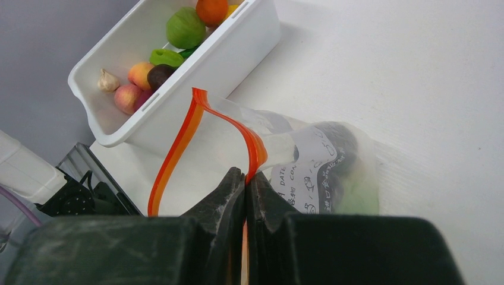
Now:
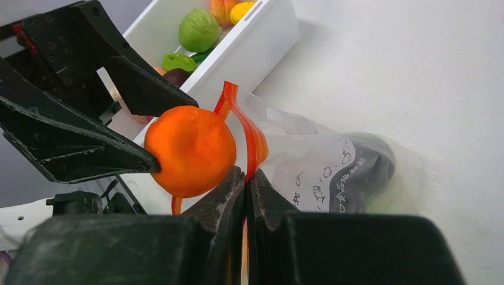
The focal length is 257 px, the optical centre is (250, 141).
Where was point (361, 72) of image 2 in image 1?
[335, 70]
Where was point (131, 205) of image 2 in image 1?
[115, 193]
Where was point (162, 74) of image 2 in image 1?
[149, 69]
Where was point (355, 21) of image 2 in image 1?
[331, 26]
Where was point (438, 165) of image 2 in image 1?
[398, 150]
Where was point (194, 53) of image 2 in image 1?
[181, 50]
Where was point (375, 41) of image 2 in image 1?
[348, 43]
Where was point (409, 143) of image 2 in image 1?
[375, 131]
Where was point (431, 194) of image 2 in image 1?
[392, 174]
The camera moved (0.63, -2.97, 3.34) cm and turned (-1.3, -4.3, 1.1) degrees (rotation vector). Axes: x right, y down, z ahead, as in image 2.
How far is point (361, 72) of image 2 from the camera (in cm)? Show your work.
Match in image 1: (335, 70)
Lens distortion: small
With the camera's turn undone = (335, 70) rotated by (1.3, 4.3, -1.1) degrees = (356, 60)
Shift in y = 60 - 72 = -12 px
Pixels from centre = 60 - 141 = -81 px
Depth = (focal length * move down - pixels from centre * move ahead) / shift = (257 * (-2.97) - (-81) * 3.34) / (-12) = (-763.29 - (-270.54)) / (-12) = -492.75 / (-12) = 41.1 cm
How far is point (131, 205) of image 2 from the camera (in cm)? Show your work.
Match in image 1: (115, 193)
Lens distortion: small
With the camera's turn undone = (115, 193) rotated by (1.3, 4.3, -1.1) degrees = (140, 188)
Shift in y = 188 - 205 = -17 px
Pixels from centre = 188 - 141 = 47 px
Depth = (focal length * move down - pixels from centre * move ahead) / shift = (257 * (-2.97) - 47 * 3.34) / (-17) = (-763.29 - 156.98) / (-17) = -920.27 / (-17) = 54.1 cm
